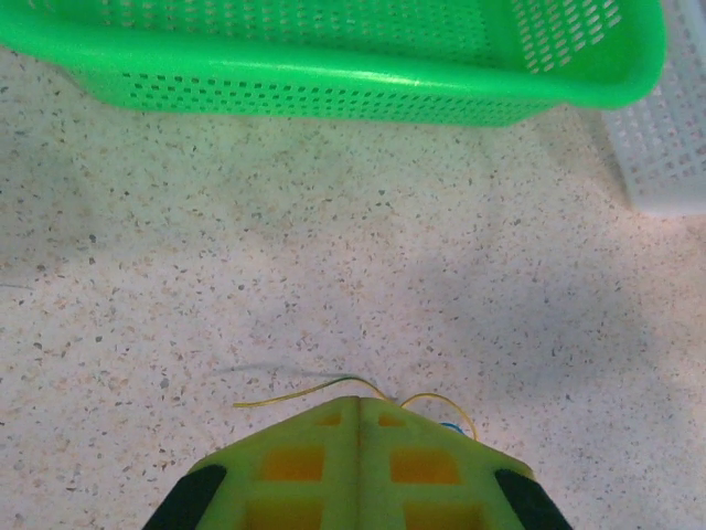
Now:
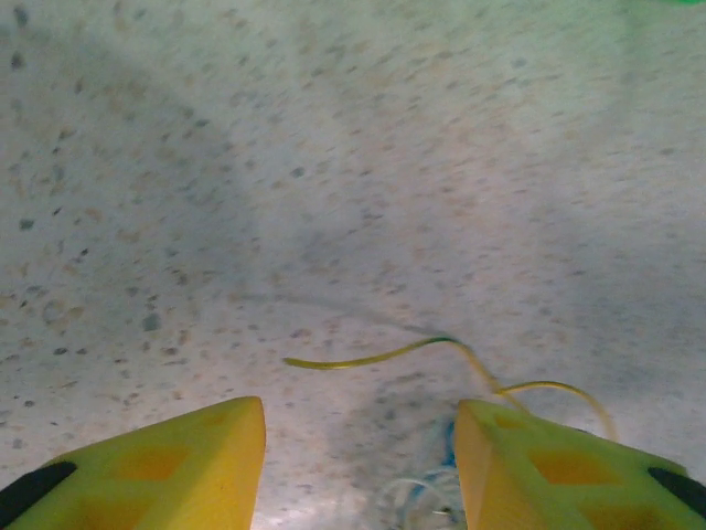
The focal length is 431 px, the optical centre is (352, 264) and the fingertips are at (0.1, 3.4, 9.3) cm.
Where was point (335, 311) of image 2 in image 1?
[273, 365]
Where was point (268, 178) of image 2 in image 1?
[223, 294]
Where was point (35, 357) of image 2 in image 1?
[106, 407]
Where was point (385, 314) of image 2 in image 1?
[307, 363]
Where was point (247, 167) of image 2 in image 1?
[211, 290]
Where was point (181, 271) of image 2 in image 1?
[179, 352]
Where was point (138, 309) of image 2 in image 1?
[157, 376]
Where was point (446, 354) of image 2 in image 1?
[354, 385]
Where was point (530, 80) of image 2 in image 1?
[390, 201]
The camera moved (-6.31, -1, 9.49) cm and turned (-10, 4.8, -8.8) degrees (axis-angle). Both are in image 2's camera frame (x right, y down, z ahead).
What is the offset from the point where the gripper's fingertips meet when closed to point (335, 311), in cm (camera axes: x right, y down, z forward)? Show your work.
Match in image 1: (273, 365)
Lens distortion: small
Without the rotation = (273, 365) rotated by (10, -4.8, 8.8) degrees = (228, 274)
Parallax in x = 228 - 335 = -107 px
Pixels from centre = 228 - 352 = -124 px
Depth = (focal length × move right - pixels from centre × move ahead) / parallax = (431 × (-6.31) - (-124) × 9.49) / (-107) = (-2719.61 - (-1176.76)) / (-107) = -1542.85 / (-107) = 14.4 cm
Right of the camera = (x - centre x) × depth / focal length = (335 - 352) × 14.4 / 431 = -0.6 cm
Down from the camera = (y - centre y) × depth / focal length = (311 - 264) × 14.4 / 431 = 1.6 cm
Offset = (right, down, depth) - fingertips = (-0.6, 1.6, 14.4) - (0.1, 3.4, 9.3) = (-0.7, -1.8, 5.1) cm
Is that point where the fingertips would close? no
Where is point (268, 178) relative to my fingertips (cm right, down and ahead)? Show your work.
Match in image 1: (223, 294)
Lens distortion: small
Without the rotation = (223, 294) rotated by (10, -4.8, 8.8) degrees = (184, 195)
Parallax in x = 184 - 268 = -84 px
Pixels from centre = 184 - 352 = -168 px
Depth = (focal length × move right - pixels from centre × move ahead) / parallax = (431 × (-6.31) - (-168) × 9.49) / (-84) = (-2719.61 - (-1594.32)) / (-84) = -1125.29 / (-84) = 13.4 cm
Right of the camera = (x - centre x) × depth / focal length = (268 - 352) × 13.4 / 431 = -2.6 cm
Down from the camera = (y - centre y) × depth / focal length = (178 - 264) × 13.4 / 431 = -2.7 cm
Offset = (right, down, depth) - fingertips = (-2.6, -2.7, 13.4) - (0.1, 3.4, 9.3) = (-2.7, -6.1, 4.1) cm
Is that point where the fingertips would close? no
